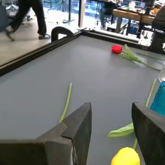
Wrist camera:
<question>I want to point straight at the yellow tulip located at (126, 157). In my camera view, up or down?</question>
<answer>down</answer>
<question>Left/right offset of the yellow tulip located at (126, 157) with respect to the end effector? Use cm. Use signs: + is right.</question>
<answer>2.8</answer>
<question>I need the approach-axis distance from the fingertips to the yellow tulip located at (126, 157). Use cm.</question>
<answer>5.8</answer>
